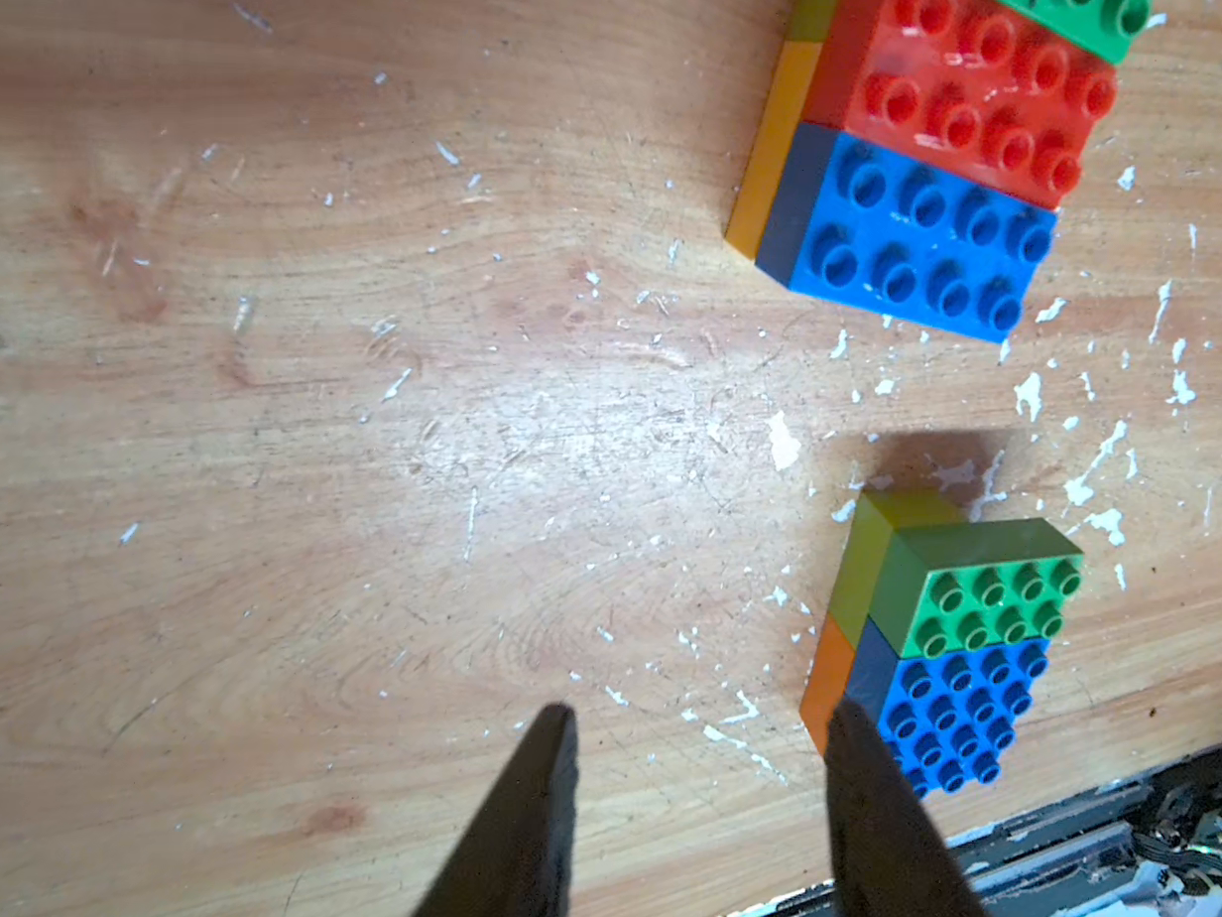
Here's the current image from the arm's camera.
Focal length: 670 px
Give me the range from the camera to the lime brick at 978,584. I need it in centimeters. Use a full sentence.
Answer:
The estimated depth of the lime brick at 978,584 from the camera is 20.3cm.
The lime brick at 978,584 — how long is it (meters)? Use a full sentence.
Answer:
The real-world length of the lime brick at 978,584 comes to approximately 0.069m.
